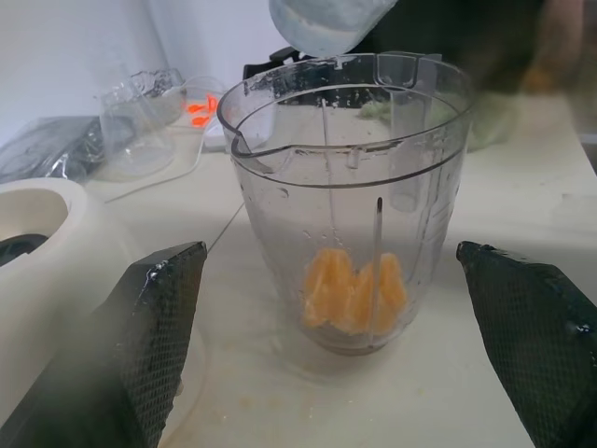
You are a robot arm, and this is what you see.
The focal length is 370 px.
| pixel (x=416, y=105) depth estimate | 21.5 centimetres |
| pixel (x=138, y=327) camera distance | 6.2 centimetres |
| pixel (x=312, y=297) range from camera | 22.2 centimetres |
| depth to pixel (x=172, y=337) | 7.4 centimetres |
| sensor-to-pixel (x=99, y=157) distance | 51.9 centimetres |
